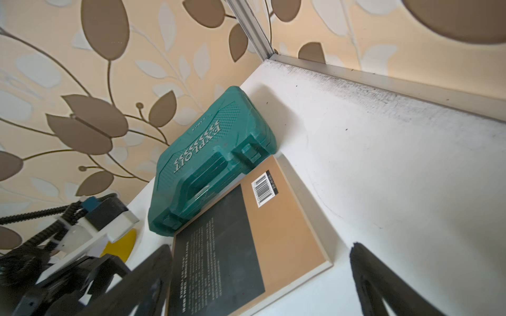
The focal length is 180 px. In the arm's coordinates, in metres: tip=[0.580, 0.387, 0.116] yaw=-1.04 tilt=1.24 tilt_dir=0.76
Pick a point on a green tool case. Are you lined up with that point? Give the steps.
Green tool case: pixel (229, 141)
Spot straight below the gripper: (320, 281)
Error right in the image ≈ -0.084 m
Error up in the image ≈ 0.167 m
Image right, in the arm's axes = (cos(yaw), sin(yaw)) = (cos(-1.04), sin(-1.04)) = (0.506, -0.862)
Image up, in the arm's axes = (-sin(yaw), cos(yaw)) = (0.862, 0.506)
Move = error right × image right + error up × image up = -0.084 × (0.506, -0.862) + 0.167 × (0.862, 0.506) = (0.101, 0.157) m
New position = tip + move = (0.580, 0.387) + (0.101, 0.157) = (0.681, 0.544) m
Length of the move = √(0.101² + 0.157²) = 0.187 m
Lined up (within 0.02 m)? 0.187 ≥ 0.02, so no
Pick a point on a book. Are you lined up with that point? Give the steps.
Book: pixel (248, 250)
Spot straight below the gripper: (320, 281)
Error right in the image ≈ -0.070 m
Error up in the image ≈ 0.029 m
Image right, in the arm's axes = (cos(yaw), sin(yaw)) = (cos(-1.04), sin(-1.04)) = (0.506, -0.862)
Image up, in the arm's axes = (-sin(yaw), cos(yaw)) = (0.862, 0.506)
Move = error right × image right + error up × image up = -0.070 × (0.506, -0.862) + 0.029 × (0.862, 0.506) = (-0.010, 0.075) m
New position = tip + move = (0.580, 0.387) + (-0.010, 0.075) = (0.570, 0.462) m
Length of the move = √((-0.010)² + 0.075²) = 0.076 m
Lined up (within 0.02 m)? 0.076 ≥ 0.02, so no
